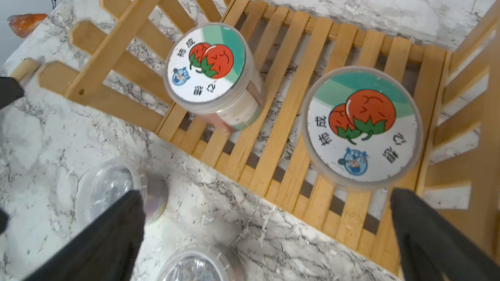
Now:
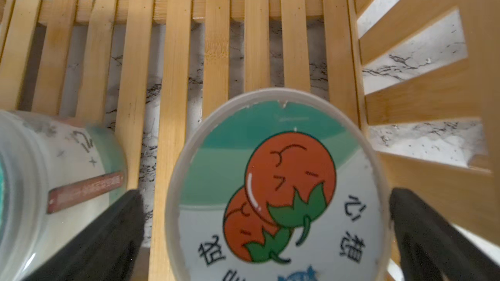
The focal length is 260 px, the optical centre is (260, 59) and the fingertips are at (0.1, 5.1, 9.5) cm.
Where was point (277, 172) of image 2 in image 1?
[364, 105]
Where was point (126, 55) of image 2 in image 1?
[283, 44]
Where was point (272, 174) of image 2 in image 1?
[361, 105]
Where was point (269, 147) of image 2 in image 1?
[363, 93]
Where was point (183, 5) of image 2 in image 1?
[325, 26]
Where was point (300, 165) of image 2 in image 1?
[377, 108]
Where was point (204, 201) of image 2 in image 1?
[324, 100]
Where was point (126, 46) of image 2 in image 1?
[284, 40]
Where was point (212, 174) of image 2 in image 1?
[331, 91]
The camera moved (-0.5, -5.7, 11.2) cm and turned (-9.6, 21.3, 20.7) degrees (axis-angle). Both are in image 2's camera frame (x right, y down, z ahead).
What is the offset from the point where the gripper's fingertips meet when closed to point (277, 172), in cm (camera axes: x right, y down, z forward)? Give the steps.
In image 1: (364, 105)
Lens distortion: small
Without the rotation = (364, 105) rotated by (9.6, -21.3, -20.7) degrees = (265, 40)
Disparity in y = 40 - 172 = -132 px
Pixels from centre = 40 - 59 = -19 px
Depth = (focal length × move down - pixels from centre × move ahead) / disparity = (260 × (-5.7) - (-19) × 11.2) / (-132) = (-1482 - (-212.8)) / (-132) = -1269.2 / (-132) = 9.6 cm
Right of the camera ≈ 0.6 cm
Down from the camera ≈ 3.9 cm
Offset = (right, down, depth) - fingertips = (0.6, 3.9, 9.6) - (0.1, 5.1, 9.5) = (0.5, -1.2, 0.1) cm
Between the fingers? maybe
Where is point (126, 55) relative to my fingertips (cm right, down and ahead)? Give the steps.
In image 1: (283, 44)
Lens distortion: small
Without the rotation = (283, 44) rotated by (9.6, -21.3, -20.7) degrees = (170, 9)
Disparity in y = 9 - 55 = -46 px
Pixels from centre = 9 - 59 = -50 px
Depth = (focal length × move down - pixels from centre × move ahead) / disparity = (260 × (-5.7) - (-50) × 11.2) / (-46) = (-1482 - (-560)) / (-46) = -922 / (-46) = 20.0 cm
Right of the camera = (x - centre x) × depth / focal length = (126 - 260) × 20.0 / 260 = -10.3 cm
Down from the camera = (y - centre y) × depth / focal length = (55 - 59) × 20.0 / 260 = -0.3 cm
Offset = (right, down, depth) - fingertips = (-10.3, -0.3, 20.0) - (0.1, 5.1, 9.5) = (-10.4, -5.4, 10.5) cm
Between the fingers? no
